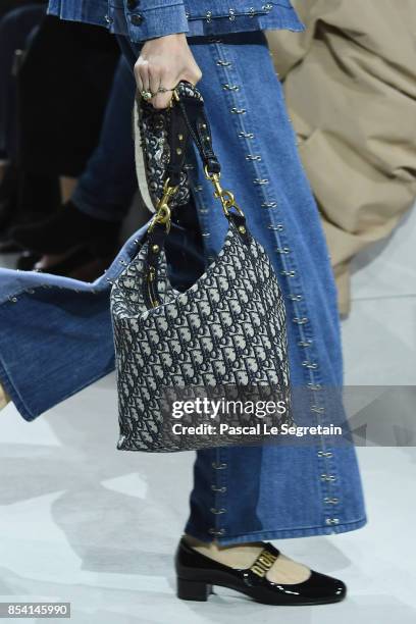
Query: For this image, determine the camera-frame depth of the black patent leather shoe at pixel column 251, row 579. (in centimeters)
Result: ~262.1 cm
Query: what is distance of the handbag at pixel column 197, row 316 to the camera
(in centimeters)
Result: ~228.8 cm
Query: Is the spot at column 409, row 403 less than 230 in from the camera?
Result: yes
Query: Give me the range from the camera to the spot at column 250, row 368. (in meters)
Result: ~2.291 m
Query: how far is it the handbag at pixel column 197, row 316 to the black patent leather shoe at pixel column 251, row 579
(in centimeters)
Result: ~53.2 cm
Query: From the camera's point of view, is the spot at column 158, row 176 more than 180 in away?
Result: no
